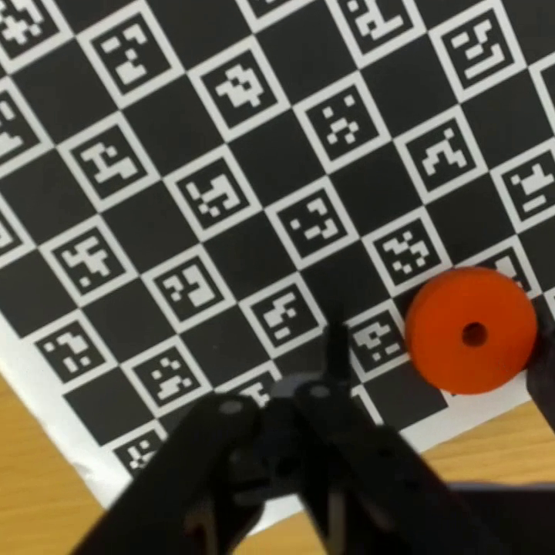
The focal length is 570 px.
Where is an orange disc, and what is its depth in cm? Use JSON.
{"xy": [471, 326], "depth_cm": 16.2}
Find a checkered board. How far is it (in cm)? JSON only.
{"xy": [173, 178], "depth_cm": 15.3}
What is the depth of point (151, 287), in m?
0.160
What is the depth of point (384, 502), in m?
0.084
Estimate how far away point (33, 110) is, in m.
0.147
